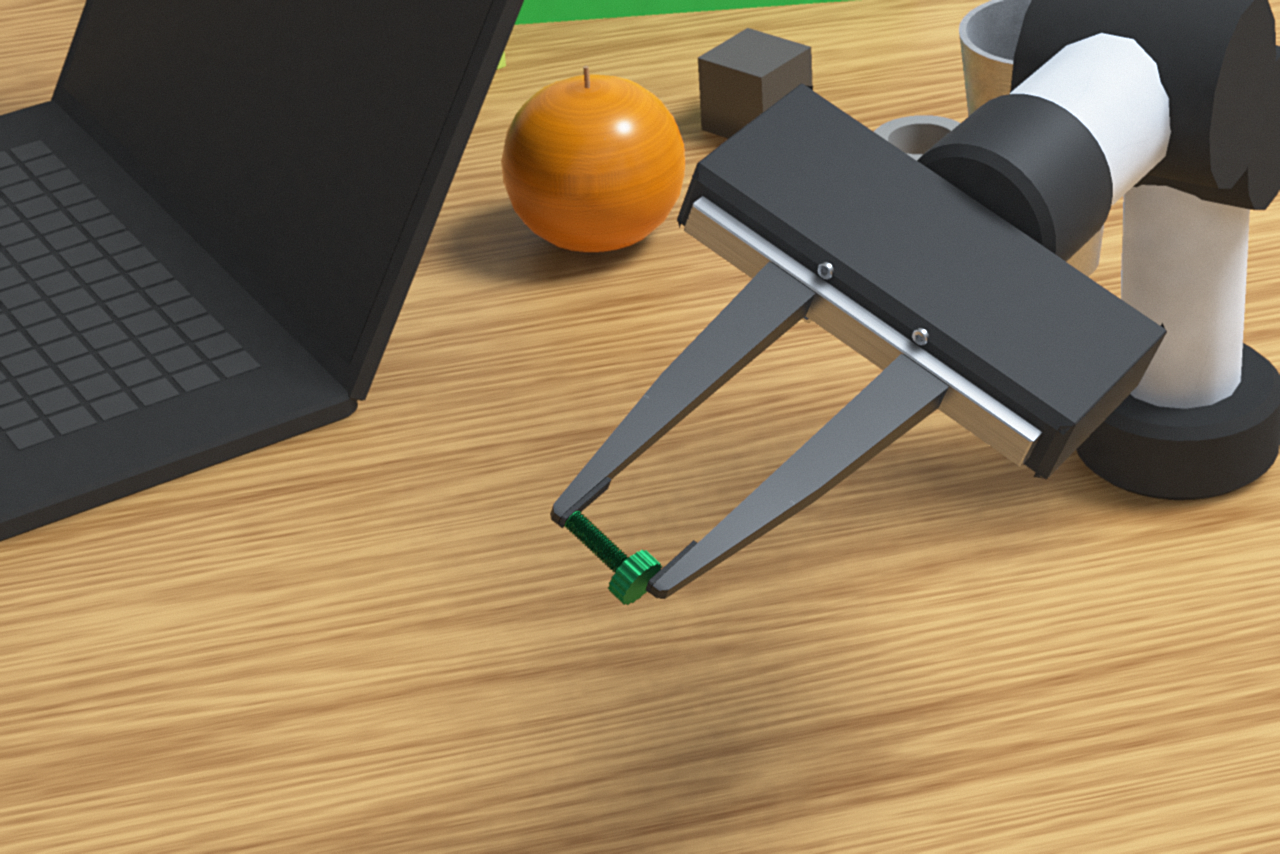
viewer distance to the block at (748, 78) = 145.4 centimetres
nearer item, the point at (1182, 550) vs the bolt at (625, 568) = the bolt at (625, 568)
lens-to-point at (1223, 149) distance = 96.8 centimetres
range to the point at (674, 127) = 137.5 centimetres
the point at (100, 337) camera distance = 133.3 centimetres
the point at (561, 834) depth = 105.3 centimetres
